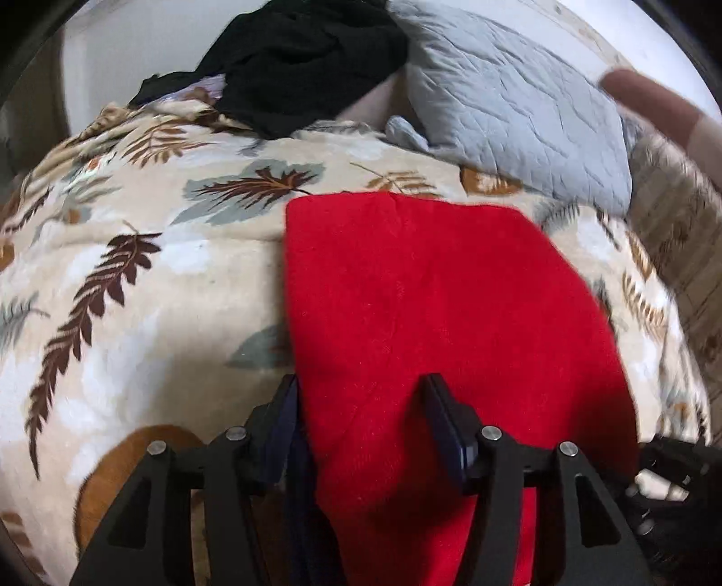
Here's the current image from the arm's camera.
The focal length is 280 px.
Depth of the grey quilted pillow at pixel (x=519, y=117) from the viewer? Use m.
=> 0.282
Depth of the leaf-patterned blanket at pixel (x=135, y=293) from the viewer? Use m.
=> 0.143
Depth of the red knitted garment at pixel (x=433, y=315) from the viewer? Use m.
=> 0.123
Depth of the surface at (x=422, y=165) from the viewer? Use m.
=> 0.314
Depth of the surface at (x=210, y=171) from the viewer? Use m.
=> 0.247
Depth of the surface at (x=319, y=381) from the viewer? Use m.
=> 0.099
